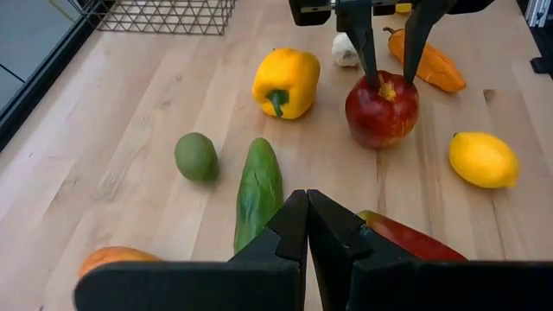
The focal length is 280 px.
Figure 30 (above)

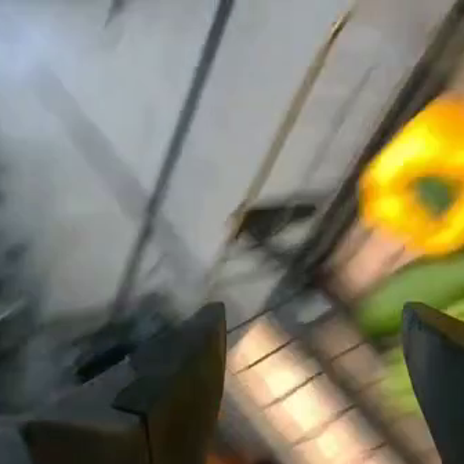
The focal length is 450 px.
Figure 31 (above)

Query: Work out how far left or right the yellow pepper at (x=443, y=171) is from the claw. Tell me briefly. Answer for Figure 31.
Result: Just about 0.075m right.
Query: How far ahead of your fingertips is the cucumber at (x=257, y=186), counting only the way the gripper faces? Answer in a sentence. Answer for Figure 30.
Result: The cucumber at (x=257, y=186) is 0.154m ahead.
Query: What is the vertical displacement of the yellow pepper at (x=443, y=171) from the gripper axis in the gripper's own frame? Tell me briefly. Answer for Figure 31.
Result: 0.017m up relative to the gripper axis.
